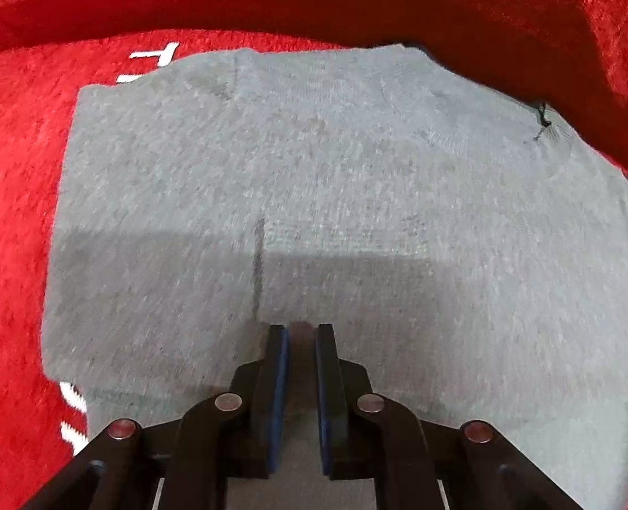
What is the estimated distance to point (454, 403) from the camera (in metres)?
0.139

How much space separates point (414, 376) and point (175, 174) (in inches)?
5.57

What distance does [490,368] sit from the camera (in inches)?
5.78

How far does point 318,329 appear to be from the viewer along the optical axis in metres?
0.125

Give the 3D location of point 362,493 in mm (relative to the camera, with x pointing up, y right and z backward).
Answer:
(-108, 23, -130)

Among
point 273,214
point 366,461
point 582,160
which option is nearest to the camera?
point 366,461

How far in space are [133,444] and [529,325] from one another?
18.4 centimetres

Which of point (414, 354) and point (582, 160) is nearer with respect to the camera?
point (414, 354)

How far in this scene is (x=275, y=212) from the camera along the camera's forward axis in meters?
0.154

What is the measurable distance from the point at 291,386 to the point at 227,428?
0.204ft

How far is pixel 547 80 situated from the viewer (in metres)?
0.202

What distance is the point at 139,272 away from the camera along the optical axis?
0.133 m

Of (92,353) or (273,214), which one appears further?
(273,214)

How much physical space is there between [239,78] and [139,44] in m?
0.098

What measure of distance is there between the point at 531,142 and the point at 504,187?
6.4 cm

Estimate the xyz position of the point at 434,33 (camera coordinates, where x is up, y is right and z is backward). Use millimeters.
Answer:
(150, 84, -192)

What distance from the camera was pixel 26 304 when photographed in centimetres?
13.4

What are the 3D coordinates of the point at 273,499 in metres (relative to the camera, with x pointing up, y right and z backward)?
(-0.107, -0.016, -0.123)

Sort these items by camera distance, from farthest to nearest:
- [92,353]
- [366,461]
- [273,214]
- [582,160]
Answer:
[582,160], [273,214], [92,353], [366,461]

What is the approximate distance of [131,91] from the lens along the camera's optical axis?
0.533 ft

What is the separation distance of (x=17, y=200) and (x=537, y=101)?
0.386 meters

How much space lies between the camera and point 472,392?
5.58 inches
